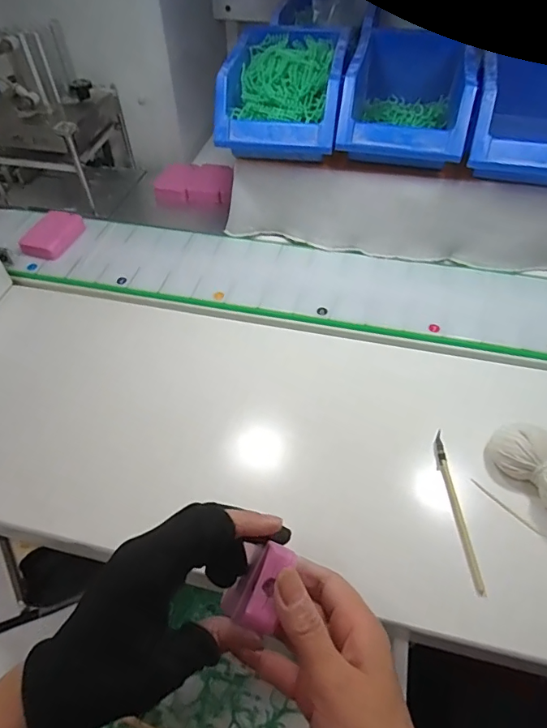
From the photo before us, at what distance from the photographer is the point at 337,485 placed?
76.9 cm

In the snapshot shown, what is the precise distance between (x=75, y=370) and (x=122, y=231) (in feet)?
0.61

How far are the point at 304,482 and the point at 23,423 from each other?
433 millimetres

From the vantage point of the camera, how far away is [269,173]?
531 millimetres

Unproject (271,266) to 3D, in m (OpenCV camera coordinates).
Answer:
(-0.002, -0.113, 0.544)

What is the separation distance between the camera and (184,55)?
2.169 feet

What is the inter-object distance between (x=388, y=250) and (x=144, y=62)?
418mm

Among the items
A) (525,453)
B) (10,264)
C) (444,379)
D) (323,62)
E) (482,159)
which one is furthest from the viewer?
(444,379)

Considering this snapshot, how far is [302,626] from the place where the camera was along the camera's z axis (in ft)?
0.78

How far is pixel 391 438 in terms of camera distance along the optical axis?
75.0 cm

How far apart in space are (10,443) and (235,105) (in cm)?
45.3

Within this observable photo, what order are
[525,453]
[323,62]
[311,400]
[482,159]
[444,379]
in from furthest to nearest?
[311,400] → [444,379] → [323,62] → [482,159] → [525,453]

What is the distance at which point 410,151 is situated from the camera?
0.47 meters

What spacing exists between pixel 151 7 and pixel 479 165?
1.493ft

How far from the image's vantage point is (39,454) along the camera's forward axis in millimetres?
578

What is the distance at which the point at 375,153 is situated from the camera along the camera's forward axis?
1.566 ft

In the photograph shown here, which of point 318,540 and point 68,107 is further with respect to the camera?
point 318,540

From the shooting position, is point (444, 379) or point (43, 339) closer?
point (43, 339)

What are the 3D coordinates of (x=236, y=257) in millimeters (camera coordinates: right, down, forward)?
(-44, -126, 555)

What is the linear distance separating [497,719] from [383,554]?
26.4 centimetres

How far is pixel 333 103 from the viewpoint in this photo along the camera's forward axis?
0.46 meters

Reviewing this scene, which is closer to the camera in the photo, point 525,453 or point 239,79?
point 525,453

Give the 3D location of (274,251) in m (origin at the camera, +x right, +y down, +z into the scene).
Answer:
(0.001, -0.135, 0.564)
